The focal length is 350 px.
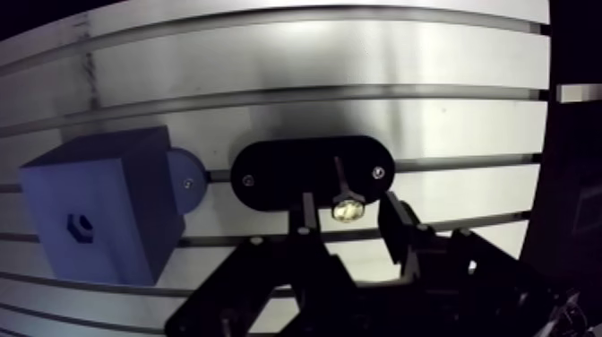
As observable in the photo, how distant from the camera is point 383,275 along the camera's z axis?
25.1 cm

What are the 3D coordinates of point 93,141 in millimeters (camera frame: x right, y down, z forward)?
(-122, -19, 190)

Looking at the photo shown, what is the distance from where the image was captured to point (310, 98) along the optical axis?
212mm

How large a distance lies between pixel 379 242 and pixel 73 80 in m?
0.249

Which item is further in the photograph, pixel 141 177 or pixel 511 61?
pixel 511 61

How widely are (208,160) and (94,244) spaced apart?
3.58 inches

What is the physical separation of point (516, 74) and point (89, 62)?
0.296m

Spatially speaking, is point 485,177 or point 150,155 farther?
point 485,177

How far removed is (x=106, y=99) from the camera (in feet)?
0.673

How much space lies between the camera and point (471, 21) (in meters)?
0.192

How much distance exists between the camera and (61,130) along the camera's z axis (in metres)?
0.214

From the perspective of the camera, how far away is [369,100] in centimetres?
20.6

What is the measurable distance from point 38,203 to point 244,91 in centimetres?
14.4

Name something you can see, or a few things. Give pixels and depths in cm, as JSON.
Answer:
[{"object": "tabletop", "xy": [358, 64], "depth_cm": 19.8}, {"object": "black oval plate", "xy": [277, 170], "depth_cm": 21.2}]

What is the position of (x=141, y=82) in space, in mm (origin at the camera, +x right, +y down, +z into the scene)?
(-95, -58, 202)

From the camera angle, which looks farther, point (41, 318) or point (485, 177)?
point (41, 318)

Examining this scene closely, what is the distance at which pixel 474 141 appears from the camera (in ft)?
0.701

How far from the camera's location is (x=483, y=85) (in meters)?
0.201
